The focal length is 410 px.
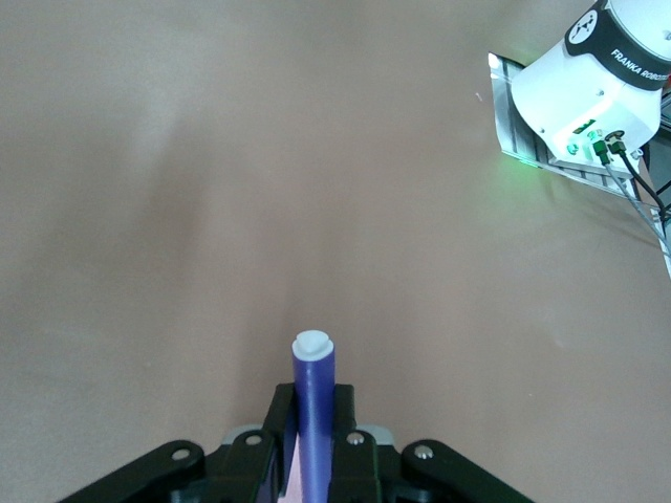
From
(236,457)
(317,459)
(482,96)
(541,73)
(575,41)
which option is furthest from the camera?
(482,96)

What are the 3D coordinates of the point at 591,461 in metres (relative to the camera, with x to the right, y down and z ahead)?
(0.235, 0.191, 0.374)

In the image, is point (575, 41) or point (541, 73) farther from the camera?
point (541, 73)

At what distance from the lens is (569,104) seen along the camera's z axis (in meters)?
0.478

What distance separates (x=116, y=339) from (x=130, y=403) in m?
0.046

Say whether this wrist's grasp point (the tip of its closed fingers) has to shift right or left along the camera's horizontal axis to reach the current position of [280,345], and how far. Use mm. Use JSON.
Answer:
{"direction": "left", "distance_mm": 35}

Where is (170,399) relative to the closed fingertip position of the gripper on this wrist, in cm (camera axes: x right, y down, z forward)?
(-10.5, 3.7, 11.4)

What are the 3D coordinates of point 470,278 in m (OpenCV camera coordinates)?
(0.133, 0.022, 0.410)

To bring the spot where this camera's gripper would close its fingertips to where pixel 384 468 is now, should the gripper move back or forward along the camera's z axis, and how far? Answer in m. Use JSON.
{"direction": "back", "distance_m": 0.053}

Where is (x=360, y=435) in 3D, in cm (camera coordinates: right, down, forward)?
(0.6, 5.3, 12.0)

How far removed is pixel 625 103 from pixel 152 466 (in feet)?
1.834

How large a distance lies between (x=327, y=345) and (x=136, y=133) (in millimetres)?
295

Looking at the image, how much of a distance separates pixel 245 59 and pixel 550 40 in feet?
1.744

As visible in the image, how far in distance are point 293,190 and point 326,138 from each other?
7.7 cm

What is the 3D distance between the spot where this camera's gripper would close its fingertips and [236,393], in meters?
0.149

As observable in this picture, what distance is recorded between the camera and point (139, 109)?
1.177 ft

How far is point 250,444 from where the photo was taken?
117 millimetres

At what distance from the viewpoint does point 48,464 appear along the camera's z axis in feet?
0.796

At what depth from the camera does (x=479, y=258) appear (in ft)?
1.397

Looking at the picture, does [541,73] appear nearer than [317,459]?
No

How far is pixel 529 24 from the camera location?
0.667 metres

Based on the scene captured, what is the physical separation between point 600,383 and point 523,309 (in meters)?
0.109

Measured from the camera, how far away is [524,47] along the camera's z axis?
629 mm

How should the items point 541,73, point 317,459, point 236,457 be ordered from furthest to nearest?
point 541,73 > point 317,459 > point 236,457

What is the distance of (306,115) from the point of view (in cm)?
42.2

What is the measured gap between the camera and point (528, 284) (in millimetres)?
435

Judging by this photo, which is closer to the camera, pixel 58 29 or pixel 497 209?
pixel 58 29
